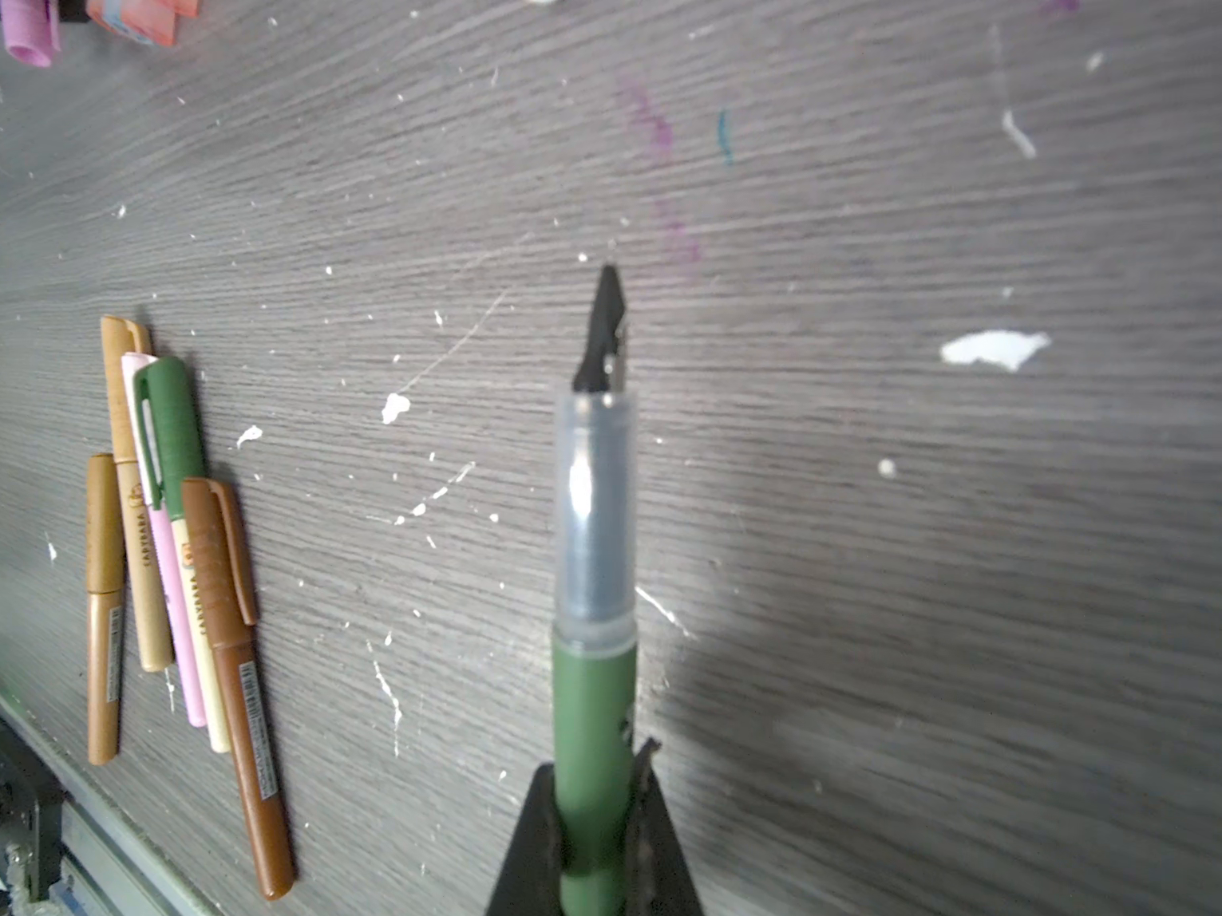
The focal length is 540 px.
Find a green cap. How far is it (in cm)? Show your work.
Location: (164, 400)
Edge pixels: (157, 360), (180, 517)
Apparent span = √((180 − 157)² + (517 − 360)²) = 159 px
Actual span ≈ 5.5 cm
Distance = focal length × actual span / apparent span = 540 × 5.5 / 159 = 18.7 cm
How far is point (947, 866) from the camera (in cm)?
8.9
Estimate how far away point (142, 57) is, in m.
0.22
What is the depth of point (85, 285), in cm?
25.5
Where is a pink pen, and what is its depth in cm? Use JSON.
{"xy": [138, 361], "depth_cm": 20.7}
